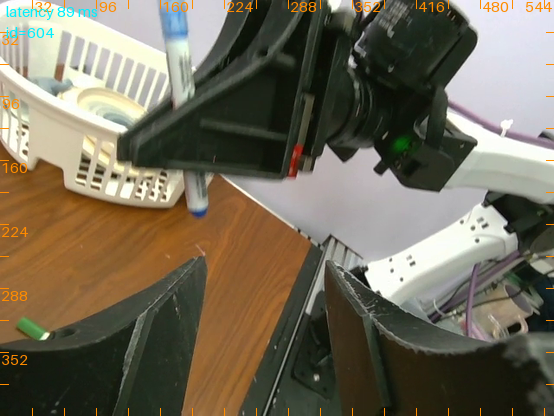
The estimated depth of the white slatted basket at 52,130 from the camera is 44.1 cm.
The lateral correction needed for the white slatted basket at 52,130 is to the left.
